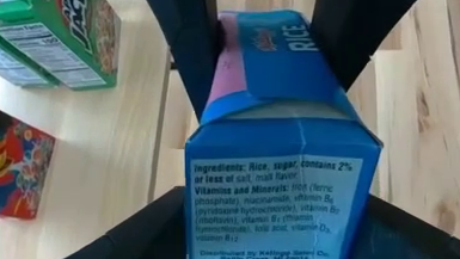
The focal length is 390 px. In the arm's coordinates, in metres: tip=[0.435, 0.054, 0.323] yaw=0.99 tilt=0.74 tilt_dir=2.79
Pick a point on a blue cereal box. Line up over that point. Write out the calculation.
Blue cereal box: pixel (282, 148)
Where the gripper would land: (271, 205)
Error right in the picture ~ 0.006 m
Error up in the picture ~ 0.005 m
Picture right, in the arm's axes = (cos(yaw), sin(yaw)) = (cos(0.99), sin(0.99)) = (0.549, 0.836)
Picture up, in the arm's axes = (-sin(yaw), cos(yaw)) = (-0.836, 0.549)
Move = error right * picture right + error up * picture up = 0.006 * (0.549, 0.836) + 0.005 * (-0.836, 0.549) = (-0.001, 0.008) m
Goal = tip + move = (0.435, 0.054) + (-0.001, 0.008) = (0.434, 0.062) m
Length of the move = sqrt((-0.001)**2 + 0.008**2) = 0.008 m
Lined up before moving (within 0.02 m)? 0.008 < 0.02, so yes
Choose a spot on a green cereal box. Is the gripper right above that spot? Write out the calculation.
Green cereal box: pixel (46, 8)
Where the gripper would land: (271, 205)
Error right in the picture ~ -0.150 m
Error up in the picture ~ 0.148 m
Picture right, in the arm's axes = (cos(yaw), sin(yaw)) = (cos(0.99), sin(0.99)) = (0.549, 0.836)
Picture up, in the arm's axes = (-sin(yaw), cos(yaw)) = (-0.836, 0.549)
Move = error right * picture right + error up * picture up = -0.150 * (0.549, 0.836) + 0.148 * (-0.836, 0.549) = (-0.206, -0.044) m
Goal = tip + move = (0.435, 0.054) + (-0.206, -0.044) = (0.229, 0.010) m
Length of the move = sqrt((-0.206)**2 + (-0.044)**2) = 0.211 m
Lined up (within 0.02 m)? 0.211 >= 0.02, so no
